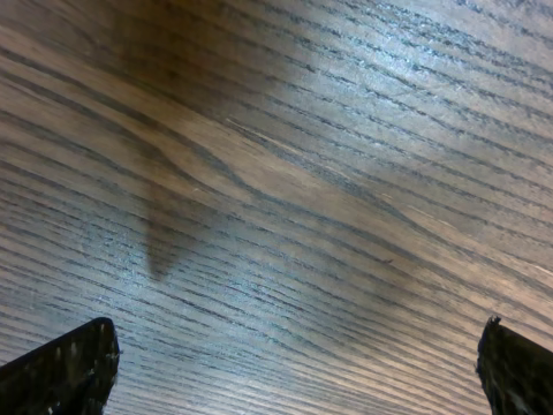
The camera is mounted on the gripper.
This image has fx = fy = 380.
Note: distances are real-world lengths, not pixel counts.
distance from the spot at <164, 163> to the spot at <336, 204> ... 5.0 centimetres
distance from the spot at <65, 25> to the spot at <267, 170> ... 5.9 centimetres
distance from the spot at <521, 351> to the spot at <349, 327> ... 6.0 centimetres
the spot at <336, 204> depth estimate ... 11.0 centimetres
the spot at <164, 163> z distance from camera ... 10.4 centimetres
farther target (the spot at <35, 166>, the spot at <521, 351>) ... The spot at <35, 166>
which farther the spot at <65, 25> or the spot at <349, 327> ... The spot at <349, 327>
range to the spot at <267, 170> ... 10.5 centimetres
